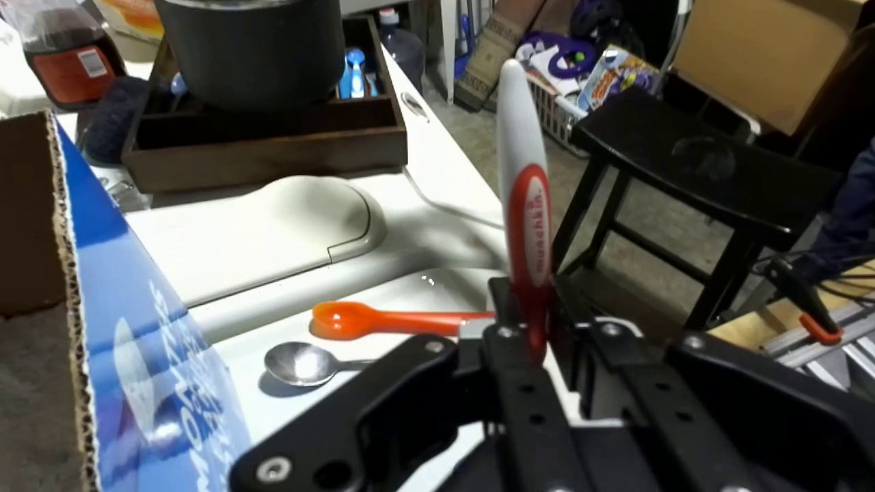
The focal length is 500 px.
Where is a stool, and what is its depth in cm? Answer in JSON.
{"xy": [710, 164], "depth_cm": 101.2}
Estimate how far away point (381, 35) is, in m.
2.033
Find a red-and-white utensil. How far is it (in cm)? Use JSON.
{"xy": [528, 211], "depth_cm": 14.8}
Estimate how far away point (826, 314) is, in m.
0.539
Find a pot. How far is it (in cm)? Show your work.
Position in the image: (253, 62)
Edges: (172, 56), (344, 56)
Apparent span = 344 - 172 = 172 px
Physical span ≈ 18.0 cm
Depth = focal length * physical span / apparent span = 500 * 18.0 / 172 = 52.3 cm
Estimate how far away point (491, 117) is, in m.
2.416
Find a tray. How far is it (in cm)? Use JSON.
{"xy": [273, 160], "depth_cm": 55.0}
